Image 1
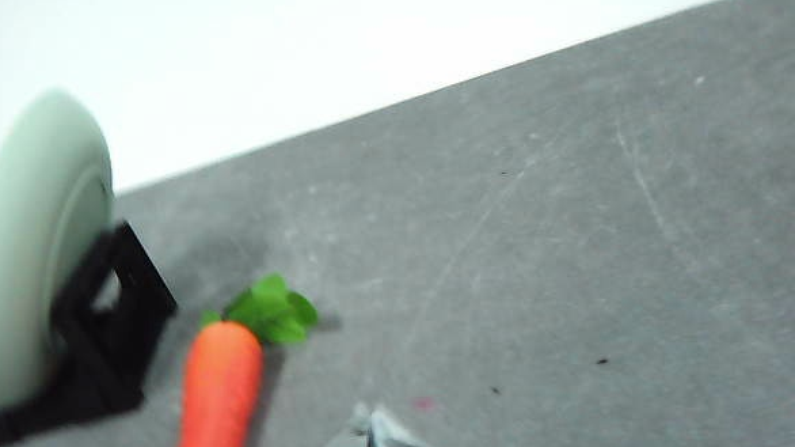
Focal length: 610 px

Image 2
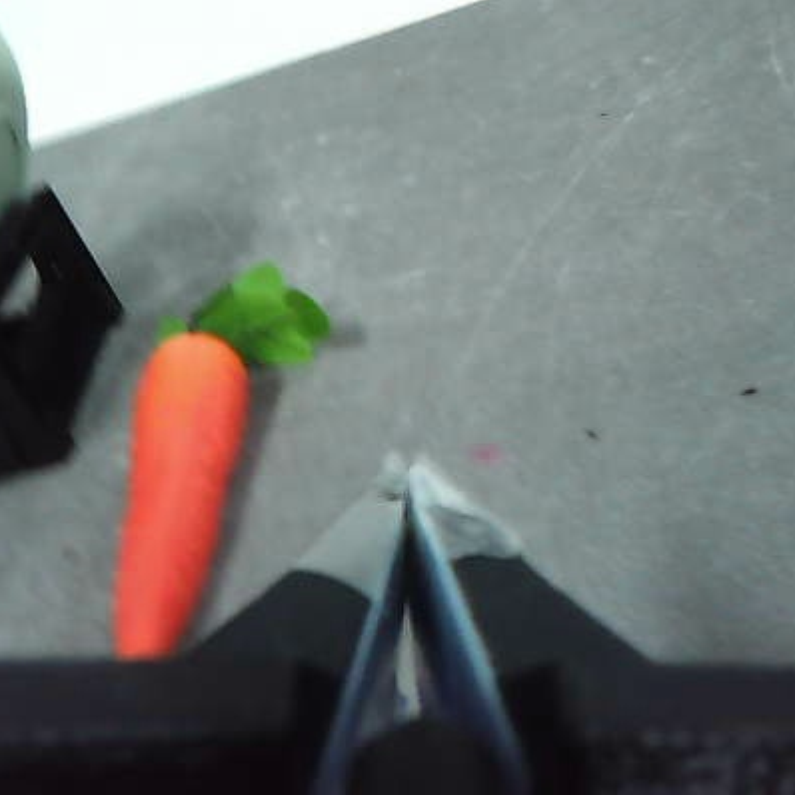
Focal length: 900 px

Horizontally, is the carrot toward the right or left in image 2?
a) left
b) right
a)

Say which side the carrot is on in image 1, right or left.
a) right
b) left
b)

